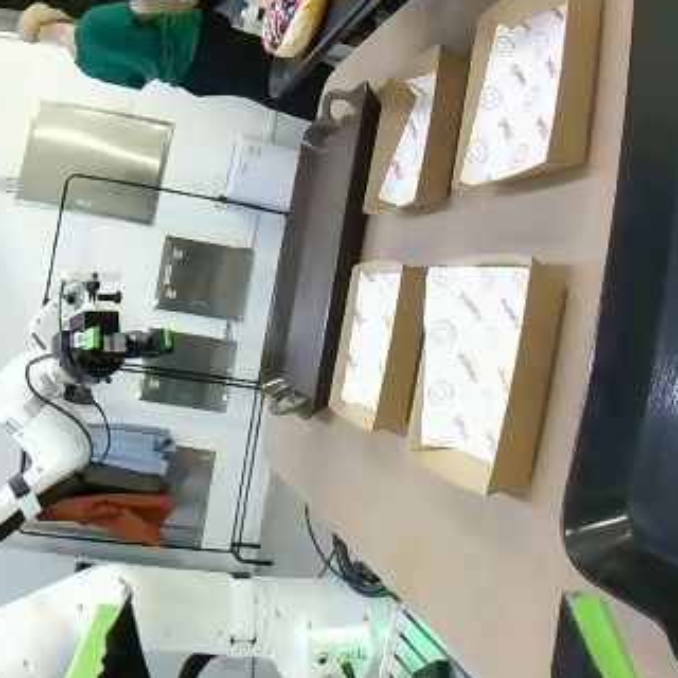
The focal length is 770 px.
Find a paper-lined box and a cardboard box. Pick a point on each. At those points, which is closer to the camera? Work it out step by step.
Paper-lined box: at (382, 325), depth ≈ 67.3 cm
Cardboard box: at (509, 469), depth ≈ 44.9 cm
Comparison: 44.9 < 67.3
Closer: cardboard box
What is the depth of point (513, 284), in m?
0.454
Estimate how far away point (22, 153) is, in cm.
368.7
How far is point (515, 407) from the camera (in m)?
0.445
